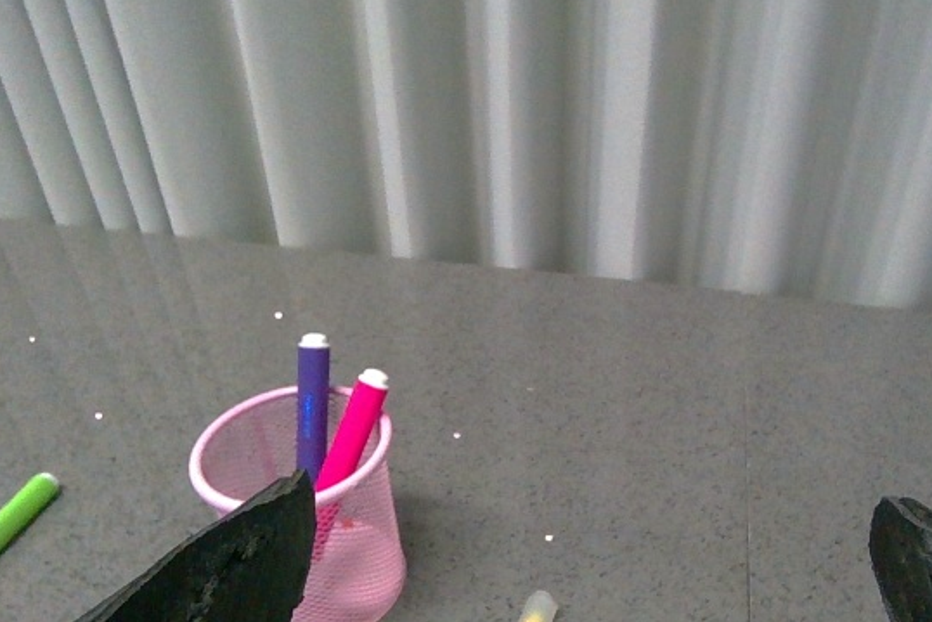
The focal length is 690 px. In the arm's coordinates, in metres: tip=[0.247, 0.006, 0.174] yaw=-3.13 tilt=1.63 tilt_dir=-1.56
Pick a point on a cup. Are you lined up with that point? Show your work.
Cup: at (357, 537)
Where the gripper would land if lowered straight down: below the image
Offset right in the image ~ -0.095 m
Offset up in the image ~ 0.160 m
Image right, in the arm's axes = (cos(yaw), sin(yaw)) = (cos(-3.13), sin(-3.13)) = (-1.000, -0.012)
Image up, in the arm's axes = (-sin(yaw), cos(yaw)) = (0.012, -1.000)
Move = offset right * image right + offset up * image up = -0.095 * (-1.000, -0.012) + 0.160 * (0.012, -1.000) = (0.097, -0.159) m
New position = tip + move = (0.247, 0.006) + (0.097, -0.159) = (0.344, -0.153) m
Distance to move = sqrt(0.097**2 + (-0.159)**2) = 0.186 m
Lined up (within 0.02 m)? 0.186 >= 0.02, so no
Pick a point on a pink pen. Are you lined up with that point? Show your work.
Pink pen: at (352, 427)
Where the gripper would land if lowered straight down: below the image
Offset right in the image ~ -0.098 m
Offset up in the image ~ 0.189 m
Image right, in the arm's axes = (cos(yaw), sin(yaw)) = (cos(-3.13), sin(-3.13)) = (-1.000, -0.012)
Image up, in the arm's axes = (-sin(yaw), cos(yaw)) = (0.012, -1.000)
Move = offset right * image right + offset up * image up = -0.098 * (-1.000, -0.012) + 0.189 * (0.012, -1.000) = (0.100, -0.188) m
New position = tip + move = (0.247, 0.006) + (0.100, -0.188) = (0.347, -0.182) m
Distance to move = sqrt(0.100**2 + (-0.188)**2) = 0.213 m
Lined up (within 0.02 m)? 0.213 >= 0.02, so no
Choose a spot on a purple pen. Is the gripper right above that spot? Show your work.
Purple pen: at (310, 404)
Where the gripper would land if lowered straight down: below the image
Offset right in the image ~ -0.122 m
Offset up in the image ~ 0.205 m
Image right, in the arm's axes = (cos(yaw), sin(yaw)) = (cos(-3.13), sin(-3.13)) = (-1.000, -0.012)
Image up, in the arm's axes = (-sin(yaw), cos(yaw)) = (0.012, -1.000)
Move = offset right * image right + offset up * image up = -0.122 * (-1.000, -0.012) + 0.205 * (0.012, -1.000) = (0.124, -0.204) m
New position = tip + move = (0.247, 0.006) + (0.124, -0.204) = (0.371, -0.198) m
Distance to move = sqrt(0.124**2 + (-0.204)**2) = 0.239 m
Lined up (within 0.02 m)? 0.239 >= 0.02, so no
